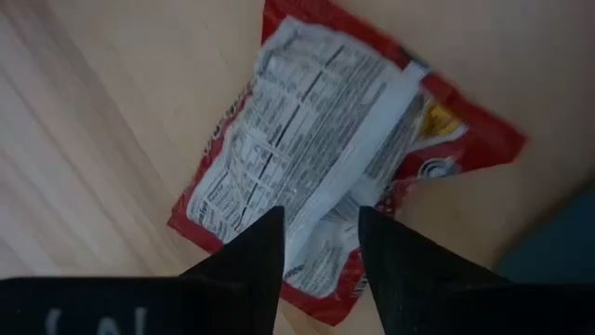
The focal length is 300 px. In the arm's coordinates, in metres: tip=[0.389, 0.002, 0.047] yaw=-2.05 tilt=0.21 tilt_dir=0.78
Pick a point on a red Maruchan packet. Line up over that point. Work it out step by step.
Red Maruchan packet: at (316, 140)
Going straight down, the gripper lands at: (332, 201)
Error right in the picture ≈ -0.006 m
Error up in the picture ≈ 0.027 m
Picture right, in the arm's axes = (cos(yaw), sin(yaw)) = (cos(-2.05), sin(-2.05)) = (-0.461, -0.887)
Picture up, in the arm's axes = (-sin(yaw), cos(yaw)) = (0.887, -0.461)
Move = error right · picture right + error up · picture up = -0.006 · (-0.461, -0.887) + 0.027 · (0.887, -0.461) = (0.027, -0.007) m
New position = tip + move = (0.389, 0.002) + (0.027, -0.007) = (0.416, -0.005) m
Distance to move = √(0.027² + (-0.007)²) = 0.028 m
Lined up before the move (within 0.02 m)? 0.028 ≥ 0.02, so no
